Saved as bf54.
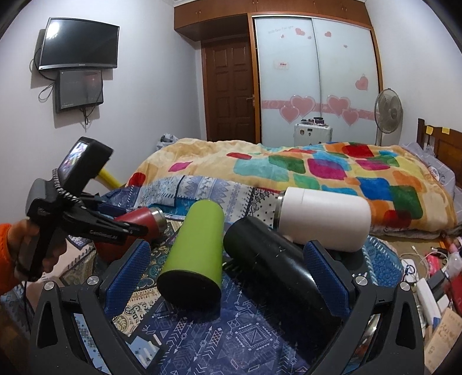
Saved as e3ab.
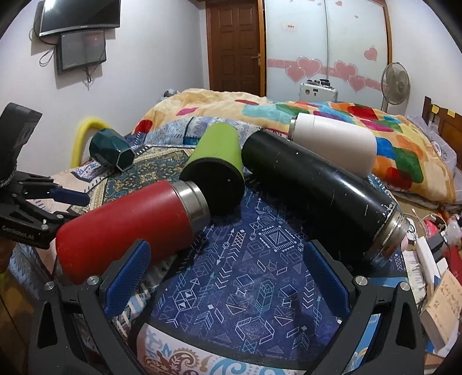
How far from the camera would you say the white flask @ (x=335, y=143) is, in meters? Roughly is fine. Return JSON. {"answer_m": 0.22}
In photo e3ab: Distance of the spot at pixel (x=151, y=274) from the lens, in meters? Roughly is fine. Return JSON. {"answer_m": 0.13}
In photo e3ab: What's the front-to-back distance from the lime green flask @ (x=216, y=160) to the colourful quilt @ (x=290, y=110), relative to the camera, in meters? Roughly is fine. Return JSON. {"answer_m": 0.47}
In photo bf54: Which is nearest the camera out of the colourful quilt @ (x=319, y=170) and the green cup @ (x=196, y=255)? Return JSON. {"answer": "green cup"}
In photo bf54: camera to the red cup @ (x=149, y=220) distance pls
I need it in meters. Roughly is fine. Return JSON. {"answer_m": 0.26}
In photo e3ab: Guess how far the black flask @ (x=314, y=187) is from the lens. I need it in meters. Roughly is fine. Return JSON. {"answer_m": 0.15}
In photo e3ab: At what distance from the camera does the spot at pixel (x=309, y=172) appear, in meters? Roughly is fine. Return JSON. {"answer_m": 0.16}
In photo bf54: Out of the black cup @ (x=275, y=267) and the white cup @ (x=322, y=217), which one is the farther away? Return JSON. {"answer": "white cup"}
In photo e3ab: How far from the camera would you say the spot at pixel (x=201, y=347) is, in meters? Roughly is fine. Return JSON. {"answer_m": 0.08}
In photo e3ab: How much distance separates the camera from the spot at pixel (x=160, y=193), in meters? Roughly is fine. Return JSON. {"answer_m": 0.13}
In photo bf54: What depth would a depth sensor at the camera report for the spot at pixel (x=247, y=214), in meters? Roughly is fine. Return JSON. {"answer_m": 0.51}
